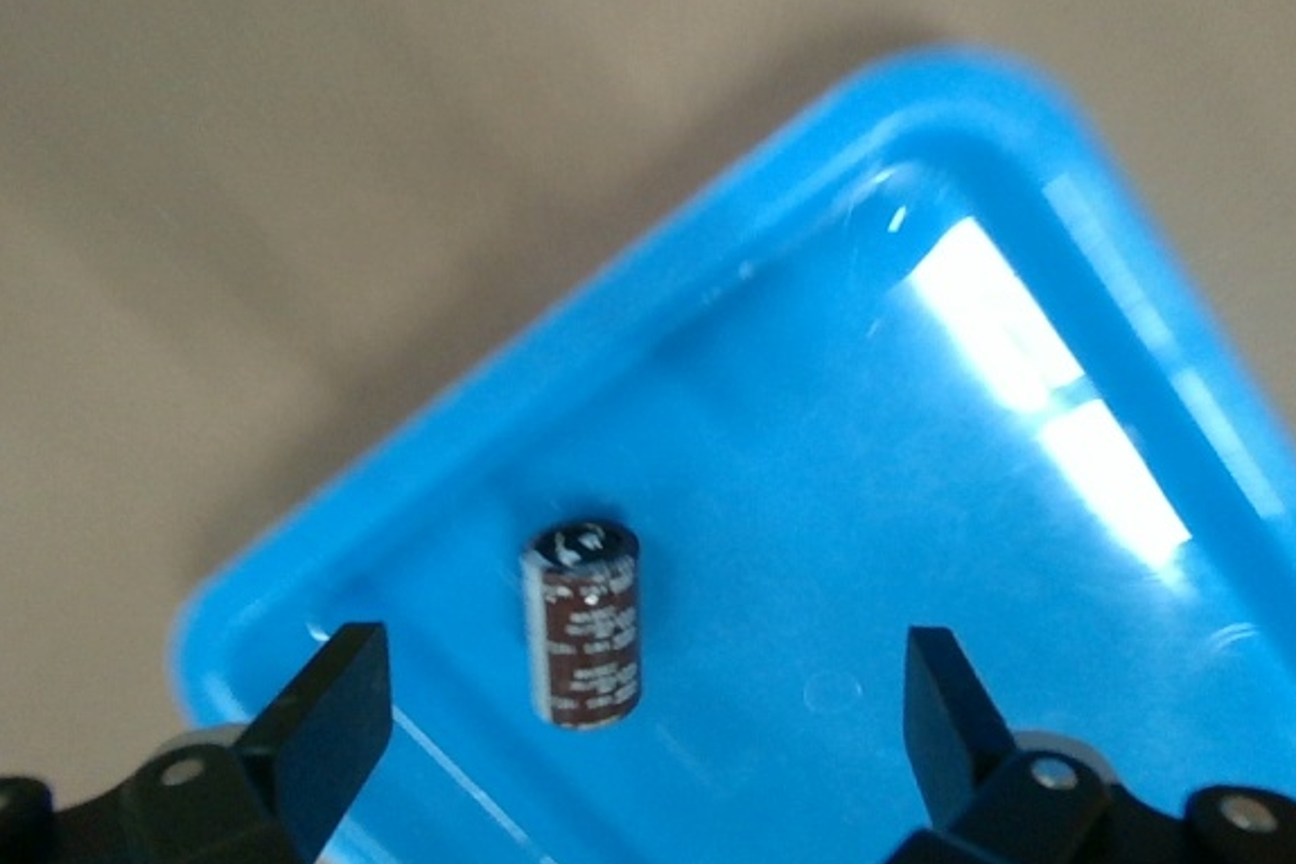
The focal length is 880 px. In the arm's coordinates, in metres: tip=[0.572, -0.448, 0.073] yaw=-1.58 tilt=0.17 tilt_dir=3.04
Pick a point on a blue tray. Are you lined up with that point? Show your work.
Blue tray: at (920, 447)
Spot straight below the gripper: (667, 512)
Error right in the image ~ 0.065 m
Error up in the image ~ 0.019 m
Image right, in the arm's axes = (cos(yaw), sin(yaw)) = (cos(-1.58), sin(-1.58)) = (-0.009, -1.000)
Image up, in the arm's axes = (-sin(yaw), cos(yaw)) = (1.000, -0.009)
Move = error right * image right + error up * image up = 0.065 * (-0.009, -1.000) + 0.019 * (1.000, -0.009) = (0.018, -0.065) m
New position = tip + move = (0.572, -0.448) + (0.018, -0.065) = (0.590, -0.513) m
Distance to move = sqrt(0.018**2 + (-0.065)**2) = 0.067 m
Lined up (within 0.02 m)? 0.067 >= 0.02, so no
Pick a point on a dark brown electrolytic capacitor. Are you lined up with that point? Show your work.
Dark brown electrolytic capacitor: at (585, 621)
Spot straight below the gripper: (667, 512)
Error right in the image ~ -0.019 m
Error up in the image ~ -0.017 m
Image right, in the arm's axes = (cos(yaw), sin(yaw)) = (cos(-1.58), sin(-1.58)) = (-0.009, -1.000)
Image up, in the arm's axes = (-sin(yaw), cos(yaw)) = (1.000, -0.009)
Move = error right * image right + error up * image up = -0.019 * (-0.009, -1.000) + (-0.017) * (1.000, -0.009) = (-0.017, 0.019) m
New position = tip + move = (0.572, -0.448) + (-0.017, 0.019) = (0.555, -0.429) m
Distance to move = sqrt((-0.017)**2 + 0.019**2) = 0.025 m
Lined up (within 0.02 m)? 0.025 >= 0.02, so no
